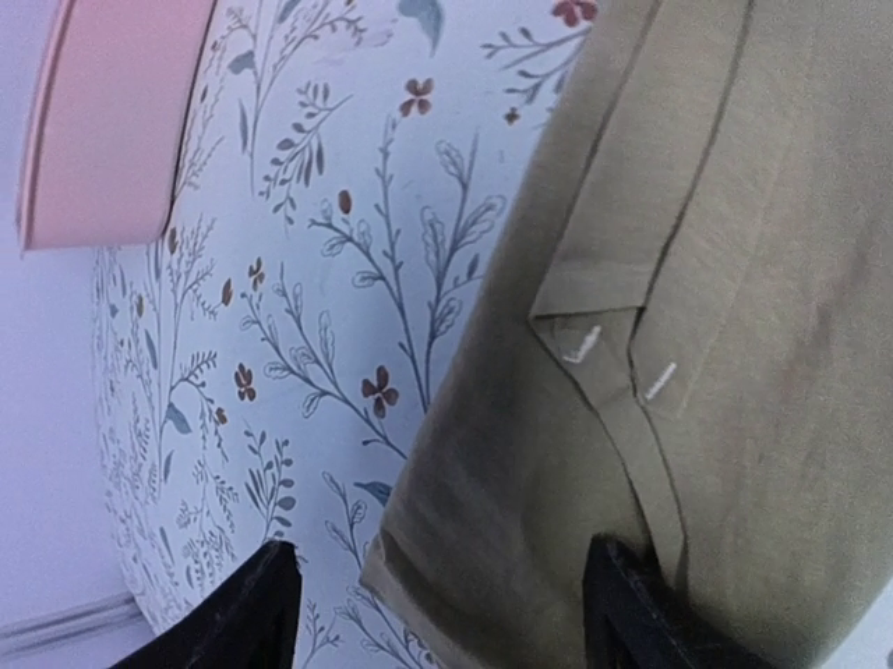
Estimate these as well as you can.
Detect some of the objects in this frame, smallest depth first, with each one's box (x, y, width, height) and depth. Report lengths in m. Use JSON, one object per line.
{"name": "olive green cloth garment", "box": [363, 0, 530, 669], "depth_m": 0.076}
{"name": "white floral tablecloth", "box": [93, 0, 503, 668], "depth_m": 0.137}
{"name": "pink box", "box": [17, 0, 198, 249], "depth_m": 0.173}

